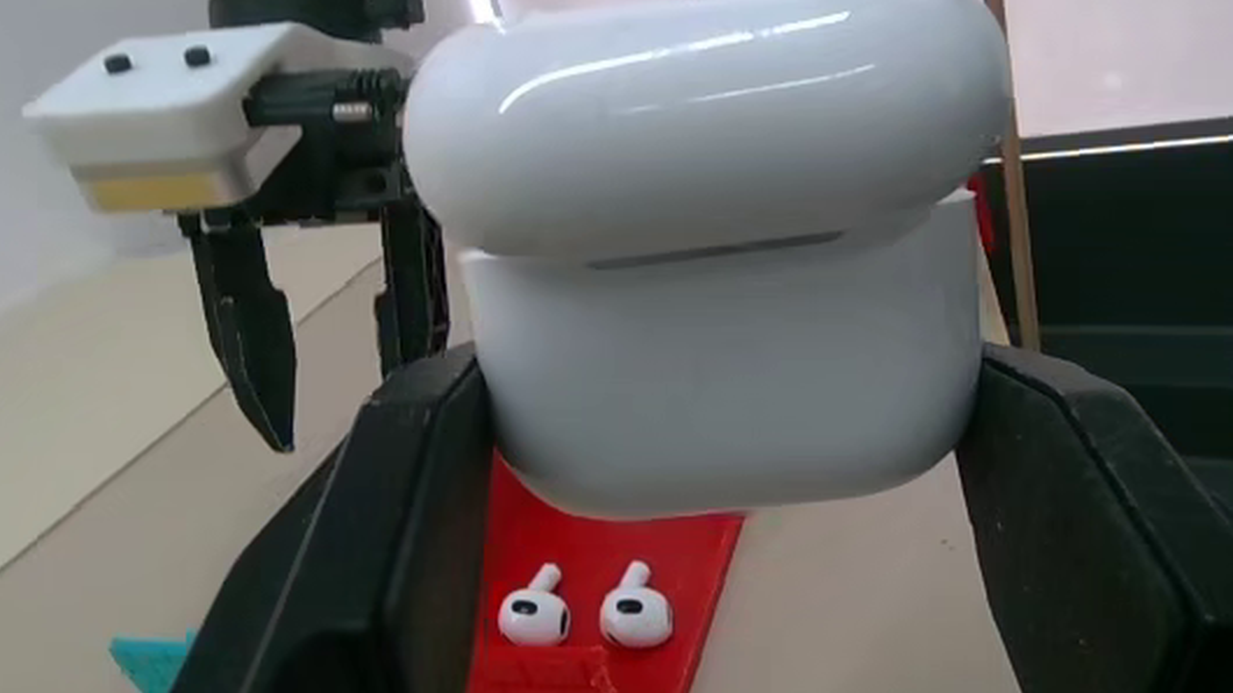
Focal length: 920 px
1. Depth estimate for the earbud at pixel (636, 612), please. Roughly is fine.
About 22 cm from the camera.
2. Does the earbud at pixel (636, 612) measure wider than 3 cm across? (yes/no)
No
